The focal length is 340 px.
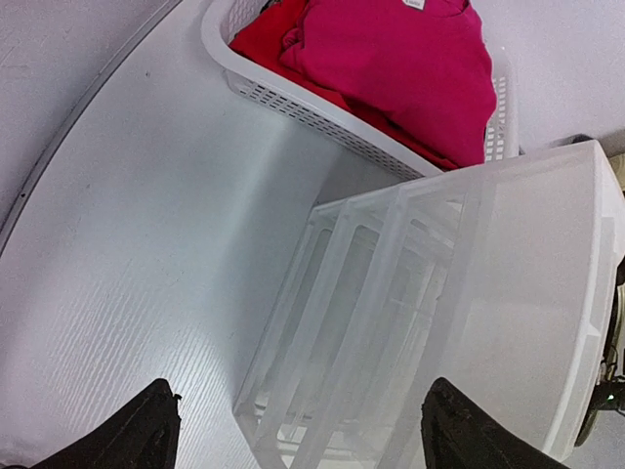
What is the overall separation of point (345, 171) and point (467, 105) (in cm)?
15.0

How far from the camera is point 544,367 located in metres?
0.084

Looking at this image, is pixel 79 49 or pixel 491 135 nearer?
pixel 79 49

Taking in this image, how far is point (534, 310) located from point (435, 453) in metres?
0.059

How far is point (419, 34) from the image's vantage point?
0.913ft

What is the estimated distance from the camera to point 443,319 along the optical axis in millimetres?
133

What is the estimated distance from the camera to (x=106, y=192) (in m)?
0.256

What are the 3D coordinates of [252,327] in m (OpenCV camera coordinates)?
(-0.049, 0.092, 0.303)

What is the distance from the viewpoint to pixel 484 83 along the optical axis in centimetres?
30.8

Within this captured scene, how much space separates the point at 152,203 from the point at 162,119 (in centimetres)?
7.9

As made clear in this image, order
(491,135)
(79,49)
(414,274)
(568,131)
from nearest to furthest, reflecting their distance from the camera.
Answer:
(414,274), (79,49), (491,135), (568,131)

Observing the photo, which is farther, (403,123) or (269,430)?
(403,123)

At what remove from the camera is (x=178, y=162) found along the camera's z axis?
28.3 centimetres

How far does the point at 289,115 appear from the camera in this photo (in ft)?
1.018

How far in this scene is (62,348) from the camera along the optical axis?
23.0cm

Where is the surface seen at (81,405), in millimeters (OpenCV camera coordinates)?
(-206, 163, 231)

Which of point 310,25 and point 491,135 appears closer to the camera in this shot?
point 310,25

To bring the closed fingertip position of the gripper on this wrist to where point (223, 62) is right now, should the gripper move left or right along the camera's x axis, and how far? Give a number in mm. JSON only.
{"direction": "left", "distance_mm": 54}

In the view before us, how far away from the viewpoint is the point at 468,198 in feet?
0.480

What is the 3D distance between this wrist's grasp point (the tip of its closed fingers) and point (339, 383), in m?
0.092

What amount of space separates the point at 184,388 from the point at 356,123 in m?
0.274

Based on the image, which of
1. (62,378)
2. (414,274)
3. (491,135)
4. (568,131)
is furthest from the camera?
(568,131)

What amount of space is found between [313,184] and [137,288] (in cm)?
19.7

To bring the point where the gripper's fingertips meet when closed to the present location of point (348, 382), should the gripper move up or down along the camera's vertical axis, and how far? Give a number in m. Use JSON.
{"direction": "down", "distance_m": 0.033}

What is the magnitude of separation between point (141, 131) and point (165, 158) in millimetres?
35

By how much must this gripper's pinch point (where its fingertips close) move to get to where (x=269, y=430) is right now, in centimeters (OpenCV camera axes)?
(-2.6, 9.9, 12.7)

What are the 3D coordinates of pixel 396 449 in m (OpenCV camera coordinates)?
(0.040, 0.094, 0.118)
